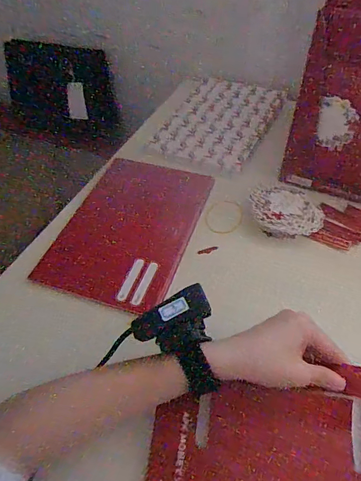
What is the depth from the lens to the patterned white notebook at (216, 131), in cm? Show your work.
Opposite edges: (149, 149), (284, 94)
True size across the view ≈ 26.9 cm
Apparent size = √((284 − 149)² + (149 − 94)²) = 146 px
Focal length ≈ 360 px
Distance from the camera = focal length × true size / apparent size = 360 × 26.9 / 146 = 66.3 cm
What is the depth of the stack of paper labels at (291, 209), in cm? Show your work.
Opposite edges: (251, 210), (324, 213)
True size across the view ≈ 10.1 cm
Apparent size = √((324 − 251)² + (213 − 210)²) = 73 px
Distance from the camera = focal length × true size / apparent size = 360 × 10.1 / 73 = 49.8 cm
